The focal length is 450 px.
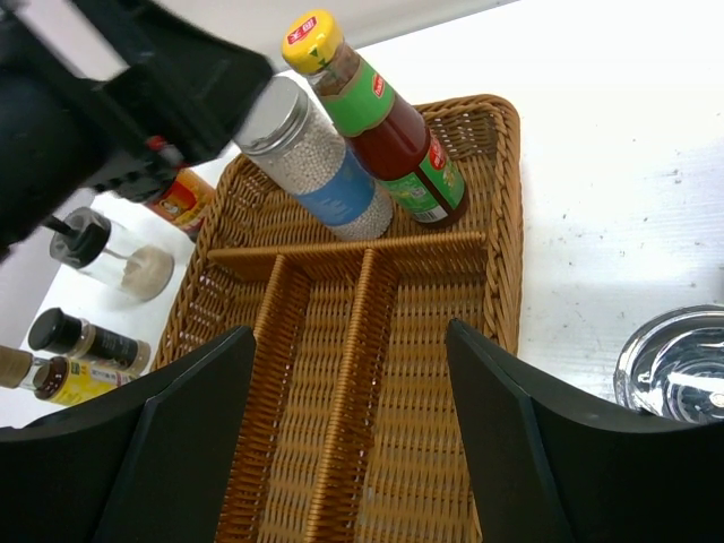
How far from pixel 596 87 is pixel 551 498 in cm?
39.5

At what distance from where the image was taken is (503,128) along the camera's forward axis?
31.5 centimetres

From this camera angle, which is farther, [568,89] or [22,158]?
[568,89]

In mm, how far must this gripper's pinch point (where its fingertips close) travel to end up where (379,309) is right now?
186

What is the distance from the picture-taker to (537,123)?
0.381 m

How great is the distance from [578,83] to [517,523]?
397 millimetres

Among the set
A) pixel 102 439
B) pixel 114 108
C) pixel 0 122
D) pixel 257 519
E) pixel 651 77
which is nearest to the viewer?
pixel 102 439

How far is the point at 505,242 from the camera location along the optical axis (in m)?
0.277

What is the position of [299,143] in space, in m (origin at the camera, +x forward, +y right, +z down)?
(0.289, -0.042, -0.086)

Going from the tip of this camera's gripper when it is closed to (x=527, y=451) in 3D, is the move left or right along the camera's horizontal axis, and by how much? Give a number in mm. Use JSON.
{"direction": "right", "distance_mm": 33}

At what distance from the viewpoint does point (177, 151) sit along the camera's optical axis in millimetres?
210

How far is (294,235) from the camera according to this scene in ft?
1.459

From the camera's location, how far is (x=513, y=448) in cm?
8.4

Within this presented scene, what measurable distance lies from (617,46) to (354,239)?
280 mm

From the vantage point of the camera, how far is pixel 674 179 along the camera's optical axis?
30.9cm

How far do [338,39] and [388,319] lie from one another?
7.81 inches

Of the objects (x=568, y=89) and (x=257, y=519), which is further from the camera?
(x=568, y=89)

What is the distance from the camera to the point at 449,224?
359 millimetres

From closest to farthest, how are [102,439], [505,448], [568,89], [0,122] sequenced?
[102,439] → [505,448] → [0,122] → [568,89]

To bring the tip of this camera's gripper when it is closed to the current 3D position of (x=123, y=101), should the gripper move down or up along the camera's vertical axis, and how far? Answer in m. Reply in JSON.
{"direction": "up", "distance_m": 0.096}

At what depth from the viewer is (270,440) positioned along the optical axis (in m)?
0.348

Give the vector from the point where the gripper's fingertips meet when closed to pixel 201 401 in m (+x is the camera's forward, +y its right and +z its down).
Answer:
(-0.047, -0.032, 0.010)

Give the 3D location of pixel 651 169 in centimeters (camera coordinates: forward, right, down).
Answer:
(31.9, 20.8, -7.7)

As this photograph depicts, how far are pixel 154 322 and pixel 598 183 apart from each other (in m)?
0.462

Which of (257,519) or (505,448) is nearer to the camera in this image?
(505,448)

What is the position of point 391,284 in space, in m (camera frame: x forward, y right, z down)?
(0.352, 0.022, 0.007)

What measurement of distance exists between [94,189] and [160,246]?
340 mm
